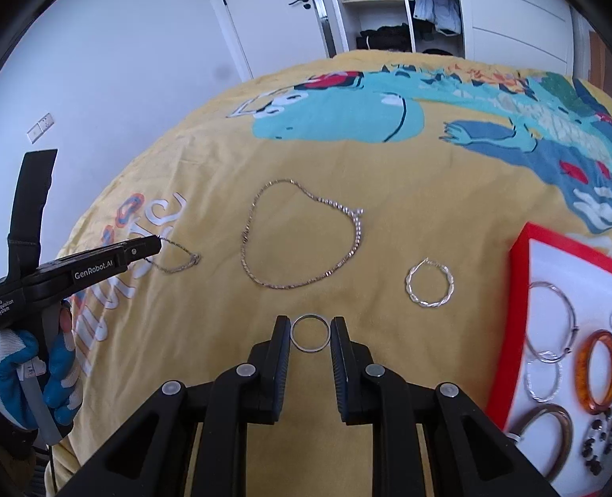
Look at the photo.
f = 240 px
Operator: Check if pixel (286, 152) is closer to camera than pixel (351, 83).
A) Yes B) No
Robot: A) Yes
Operator: 17 inches — is pixel (417, 167) closer than that to the camera?
A) No B) Yes
Robot: B) Yes
Operator: How far is pixel (217, 103) from where the picture was taken?
A) 16 inches B) 9 inches C) 50 inches D) 28 inches
Robot: D) 28 inches
Operator: Which has the lower depth value, pixel (500, 183) or pixel (437, 340)?
A) pixel (437, 340) B) pixel (500, 183)
Robot: A) pixel (437, 340)
Operator: How far is pixel (204, 281) from where the picture was taken?
A) 9 inches B) 17 inches C) 12 inches D) 6 inches
Robot: A) 9 inches
Operator: Not the pixel distance, the real one: how far is pixel (351, 83) from pixel (417, 167)?
A) 16 inches B) 11 inches
Robot: A) 16 inches
